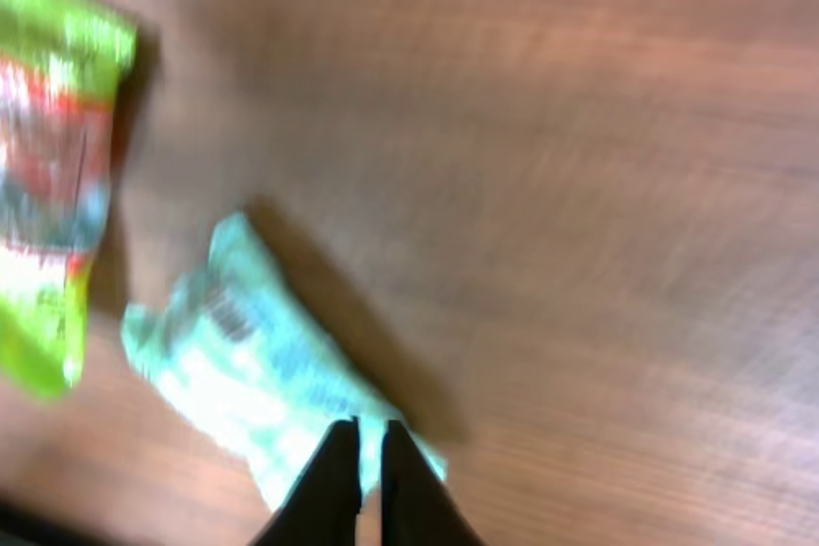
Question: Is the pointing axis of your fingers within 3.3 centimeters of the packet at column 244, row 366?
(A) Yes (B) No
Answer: (B) No

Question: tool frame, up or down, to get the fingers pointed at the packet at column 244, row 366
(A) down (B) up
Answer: (A) down

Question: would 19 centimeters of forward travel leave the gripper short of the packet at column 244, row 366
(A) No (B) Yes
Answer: (A) No

